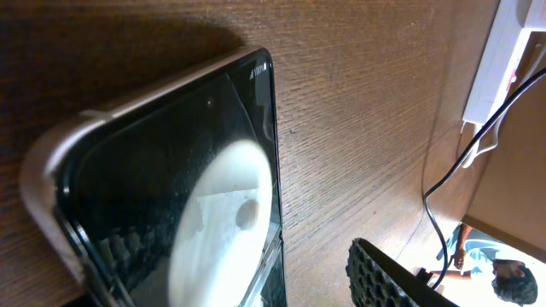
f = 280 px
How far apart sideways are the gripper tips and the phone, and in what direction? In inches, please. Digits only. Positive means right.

-1.2

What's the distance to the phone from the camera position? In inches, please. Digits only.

2.2

